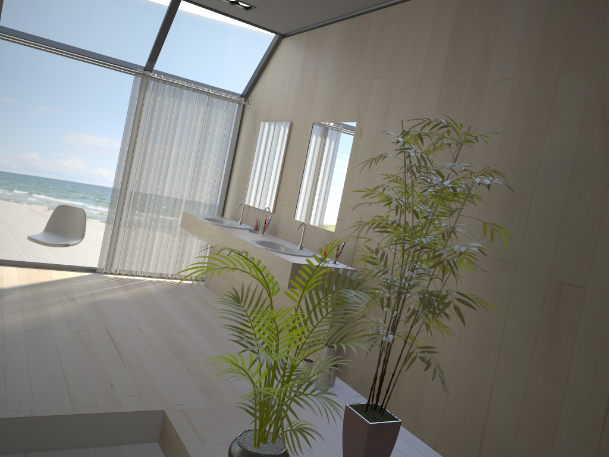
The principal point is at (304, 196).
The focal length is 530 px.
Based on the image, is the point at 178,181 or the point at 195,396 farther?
the point at 178,181

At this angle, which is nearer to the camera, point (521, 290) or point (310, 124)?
point (521, 290)

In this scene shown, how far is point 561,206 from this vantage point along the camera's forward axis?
2.50 m

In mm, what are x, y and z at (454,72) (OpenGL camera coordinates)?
(924, 766, -3240)

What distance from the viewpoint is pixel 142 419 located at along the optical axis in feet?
8.81

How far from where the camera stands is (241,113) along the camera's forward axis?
229 inches

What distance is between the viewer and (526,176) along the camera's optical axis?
2.69 metres

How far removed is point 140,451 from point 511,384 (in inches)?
73.4

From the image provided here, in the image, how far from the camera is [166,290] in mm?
5213

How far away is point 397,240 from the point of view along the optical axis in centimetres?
264

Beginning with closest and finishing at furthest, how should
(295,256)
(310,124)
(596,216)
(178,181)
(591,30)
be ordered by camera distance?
1. (596,216)
2. (591,30)
3. (295,256)
4. (310,124)
5. (178,181)

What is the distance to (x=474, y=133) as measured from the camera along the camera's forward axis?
303 centimetres

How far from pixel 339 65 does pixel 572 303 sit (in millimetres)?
2705

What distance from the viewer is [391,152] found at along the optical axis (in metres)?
3.64

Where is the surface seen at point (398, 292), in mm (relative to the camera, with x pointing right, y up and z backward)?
(431, -440, -2425)

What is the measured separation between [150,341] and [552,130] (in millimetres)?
2890

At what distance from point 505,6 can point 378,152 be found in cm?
124

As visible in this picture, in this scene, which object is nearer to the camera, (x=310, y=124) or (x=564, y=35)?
(x=564, y=35)

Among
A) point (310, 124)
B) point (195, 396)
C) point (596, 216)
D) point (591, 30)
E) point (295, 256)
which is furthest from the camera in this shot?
point (310, 124)

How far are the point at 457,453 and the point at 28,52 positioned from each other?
572 inches

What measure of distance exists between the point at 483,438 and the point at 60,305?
3175mm

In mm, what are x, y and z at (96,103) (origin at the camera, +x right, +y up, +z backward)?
(-5778, 2578, -14593)

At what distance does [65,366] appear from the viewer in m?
3.03
